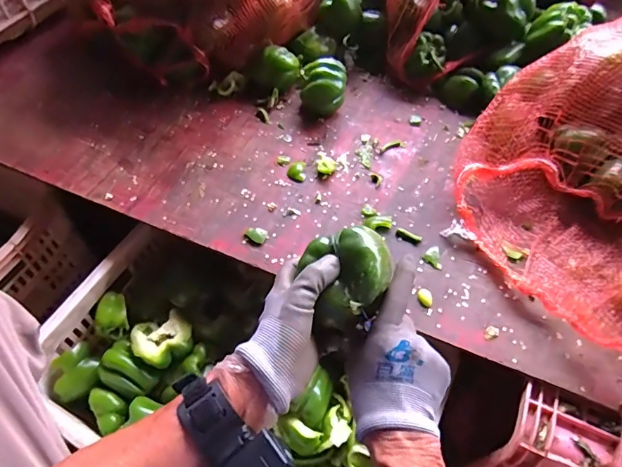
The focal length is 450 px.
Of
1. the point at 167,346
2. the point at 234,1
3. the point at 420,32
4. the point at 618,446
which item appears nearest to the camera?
the point at 618,446

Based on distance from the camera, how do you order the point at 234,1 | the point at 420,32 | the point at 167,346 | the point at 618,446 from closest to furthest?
the point at 618,446
the point at 167,346
the point at 234,1
the point at 420,32

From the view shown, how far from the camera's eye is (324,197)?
67.2cm

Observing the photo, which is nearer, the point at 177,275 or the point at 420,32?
the point at 177,275

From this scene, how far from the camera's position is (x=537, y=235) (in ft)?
2.088

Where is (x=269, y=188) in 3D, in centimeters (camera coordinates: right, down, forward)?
(-6.2, -6.9, 68.2)

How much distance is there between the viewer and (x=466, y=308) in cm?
57.2

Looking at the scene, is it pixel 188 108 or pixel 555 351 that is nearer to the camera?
pixel 555 351

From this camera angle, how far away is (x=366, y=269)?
382 millimetres

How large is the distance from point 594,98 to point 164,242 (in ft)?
2.187

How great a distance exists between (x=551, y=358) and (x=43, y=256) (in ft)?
2.628

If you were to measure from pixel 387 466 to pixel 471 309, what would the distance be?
0.915 feet

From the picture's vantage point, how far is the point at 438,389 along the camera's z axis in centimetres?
38.5

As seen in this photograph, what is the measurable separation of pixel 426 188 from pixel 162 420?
50.4cm

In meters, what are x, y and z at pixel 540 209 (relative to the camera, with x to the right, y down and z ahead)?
(0.335, -0.034, 0.658)

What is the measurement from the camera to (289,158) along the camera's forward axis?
71.8 cm

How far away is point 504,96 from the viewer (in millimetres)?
674

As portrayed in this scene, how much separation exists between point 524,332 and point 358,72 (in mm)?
548

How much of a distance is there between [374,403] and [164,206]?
1.411 feet

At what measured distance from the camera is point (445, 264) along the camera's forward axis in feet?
2.002

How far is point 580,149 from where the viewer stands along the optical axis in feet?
2.066

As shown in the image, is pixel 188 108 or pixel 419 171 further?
pixel 188 108

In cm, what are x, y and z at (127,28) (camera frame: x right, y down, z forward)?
(-28.8, -32.1, 70.4)
